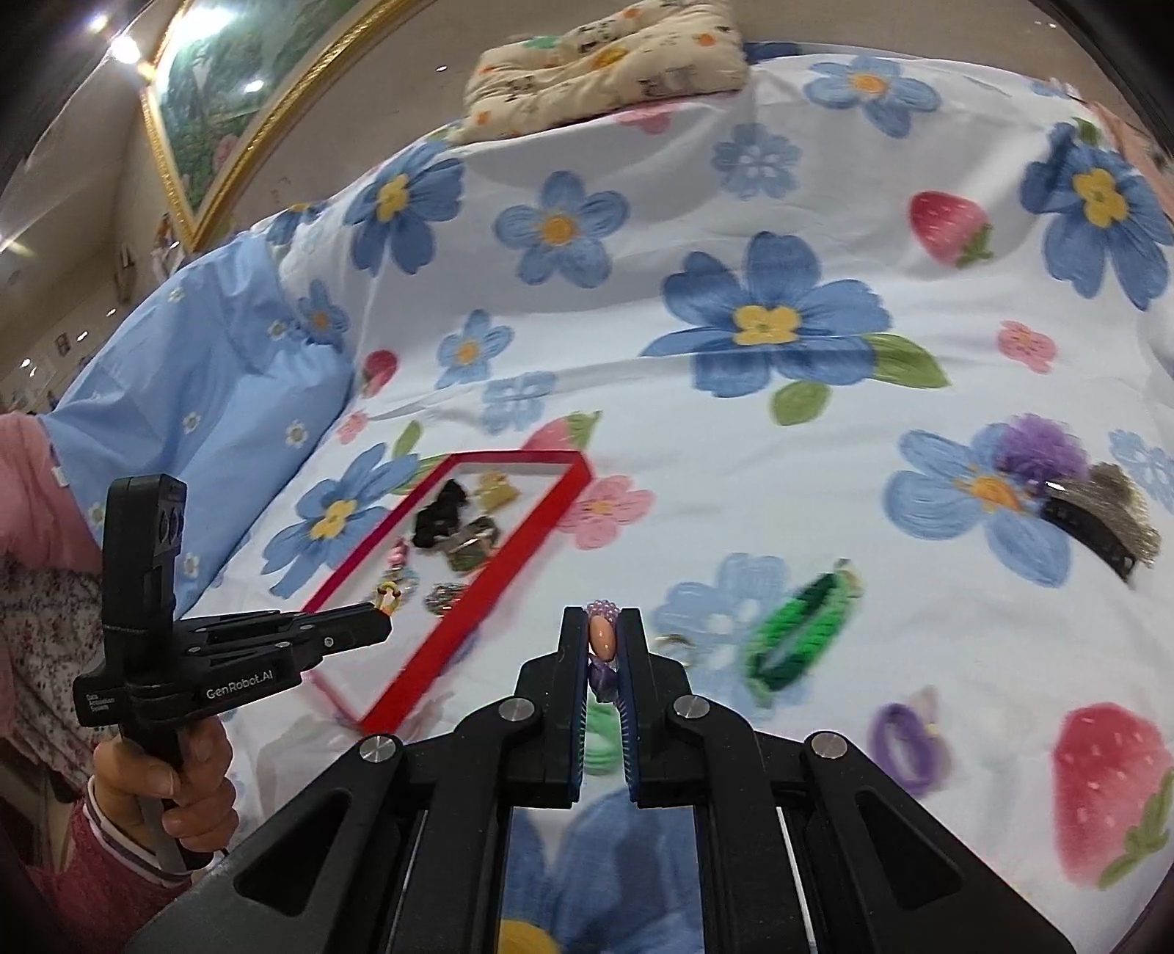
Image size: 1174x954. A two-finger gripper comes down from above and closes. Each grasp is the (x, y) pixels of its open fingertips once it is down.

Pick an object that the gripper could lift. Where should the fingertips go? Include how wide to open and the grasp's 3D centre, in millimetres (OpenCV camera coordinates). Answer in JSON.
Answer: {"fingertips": [[478, 520], [506, 468]], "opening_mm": 72, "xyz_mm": [-100, -10, 432]}

